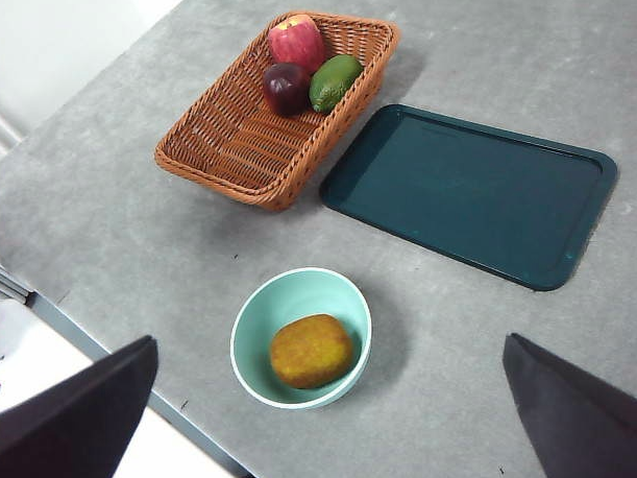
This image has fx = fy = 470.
**Pixel (100, 29) or pixel (130, 56), which one's closer?**
Pixel (130, 56)

**Depth to pixel (449, 388), please.**
0.380 meters

**How much distance separates the camera from the basket at pixel (229, 144)?**
0.603 meters

**From the camera's point of view, is the dark tray at pixel (468, 191) or pixel (228, 436) farther away?**
The dark tray at pixel (468, 191)

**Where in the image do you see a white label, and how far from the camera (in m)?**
No white label visible

**does the camera sit more than 0.3 meters from the teal bowl
Write 1 for yes and 0 for no.**
1

